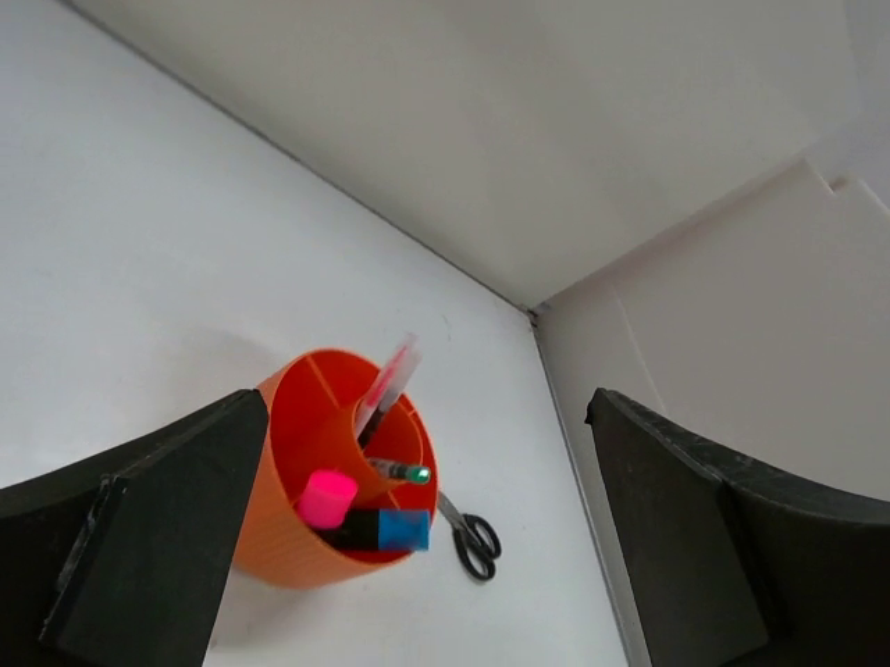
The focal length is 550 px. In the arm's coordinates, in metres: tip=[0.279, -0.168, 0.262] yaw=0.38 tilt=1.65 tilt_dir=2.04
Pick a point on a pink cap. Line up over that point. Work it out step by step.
Pink cap: at (328, 493)
Going straight down, the gripper lands at: (48, 618)
Gap right in the image ≈ 0.067 m
Gap up in the image ≈ 0.051 m
Image right, in the arm's axes = (cos(yaw), sin(yaw)) = (cos(0.38), sin(0.38)) = (0.929, 0.371)
Image up, in the arm's axes = (-sin(yaw), cos(yaw)) = (-0.371, 0.929)
Move = gap right × image right + gap up × image up = 0.067 × (0.929, 0.371) + 0.051 × (-0.371, 0.929) = (0.043, 0.072) m
Goal = tip + move = (0.279, -0.168) + (0.043, 0.072) = (0.322, -0.096) m
Distance to move = √(0.043² + 0.072²) = 0.084 m
Lined up already (within 0.02 m)? 0.084 ≥ 0.02, so no
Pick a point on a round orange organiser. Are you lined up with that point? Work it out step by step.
Round orange organiser: at (313, 395)
Going straight down, the gripper lands at: (48, 618)
Gap right in the image ≈ 0.084 m
Gap up in the image ≈ 0.165 m
Image right, in the arm's axes = (cos(yaw), sin(yaw)) = (cos(0.38), sin(0.38)) = (0.929, 0.371)
Image up, in the arm's axes = (-sin(yaw), cos(yaw)) = (-0.371, 0.929)
Move = gap right × image right + gap up × image up = 0.084 × (0.929, 0.371) + 0.165 × (-0.371, 0.929) = (0.017, 0.184) m
Goal = tip + move = (0.279, -0.168) + (0.017, 0.184) = (0.296, 0.016) m
Distance to move = √(0.017² + 0.184²) = 0.185 m
Lined up (within 0.02 m)? 0.185 ≥ 0.02, so no
